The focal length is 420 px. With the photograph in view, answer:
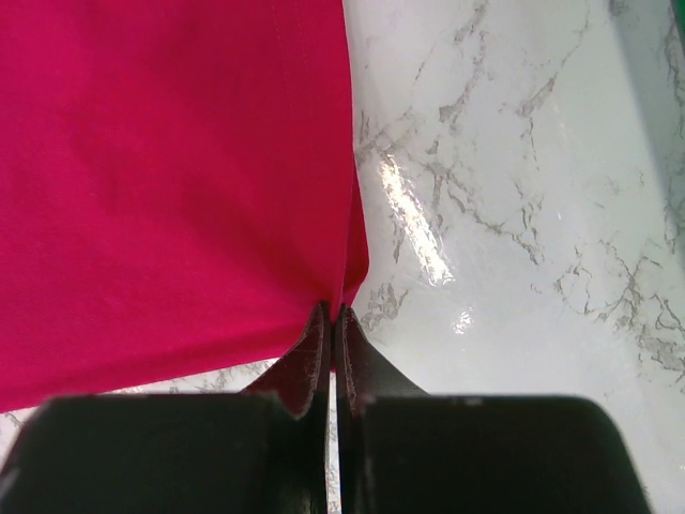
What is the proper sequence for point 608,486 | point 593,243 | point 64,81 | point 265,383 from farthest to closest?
point 593,243
point 64,81
point 265,383
point 608,486

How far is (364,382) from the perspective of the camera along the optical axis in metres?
0.082

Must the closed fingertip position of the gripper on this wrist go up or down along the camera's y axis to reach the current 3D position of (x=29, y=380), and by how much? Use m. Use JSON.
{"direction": "down", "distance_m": 0.027}

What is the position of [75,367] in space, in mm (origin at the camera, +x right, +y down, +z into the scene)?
(-103, 43, 161)

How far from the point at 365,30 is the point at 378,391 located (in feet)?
0.374

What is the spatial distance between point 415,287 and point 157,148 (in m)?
0.103

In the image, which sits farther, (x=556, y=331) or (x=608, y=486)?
(x=556, y=331)

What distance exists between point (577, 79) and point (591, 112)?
0.012 metres

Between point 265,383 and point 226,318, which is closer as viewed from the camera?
point 265,383

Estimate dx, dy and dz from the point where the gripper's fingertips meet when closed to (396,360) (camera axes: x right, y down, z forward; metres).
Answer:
(0.024, 0.020, 0.016)

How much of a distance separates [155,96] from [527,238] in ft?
0.453

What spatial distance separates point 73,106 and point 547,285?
179 mm

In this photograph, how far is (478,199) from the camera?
0.490 ft

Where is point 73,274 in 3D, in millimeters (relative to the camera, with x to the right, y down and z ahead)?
(-97, 6, 151)

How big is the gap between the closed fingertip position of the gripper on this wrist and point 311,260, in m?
0.021

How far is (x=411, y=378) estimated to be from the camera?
6.59 inches

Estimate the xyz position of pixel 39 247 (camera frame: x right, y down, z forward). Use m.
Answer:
(-0.108, -0.004, 0.148)

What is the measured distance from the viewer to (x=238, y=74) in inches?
5.27

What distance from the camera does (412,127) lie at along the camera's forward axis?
143mm

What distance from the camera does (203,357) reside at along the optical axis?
0.162 m

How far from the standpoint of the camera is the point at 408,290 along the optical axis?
0.518ft

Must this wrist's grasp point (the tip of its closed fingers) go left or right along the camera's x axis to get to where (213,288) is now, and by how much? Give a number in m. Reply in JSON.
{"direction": "left", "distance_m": 0.044}

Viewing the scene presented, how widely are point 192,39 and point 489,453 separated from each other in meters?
0.142

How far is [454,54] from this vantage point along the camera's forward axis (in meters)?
0.137

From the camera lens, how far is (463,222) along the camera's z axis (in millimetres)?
152

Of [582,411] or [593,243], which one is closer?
[582,411]

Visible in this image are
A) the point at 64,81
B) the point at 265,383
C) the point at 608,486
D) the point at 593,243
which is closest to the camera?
the point at 608,486
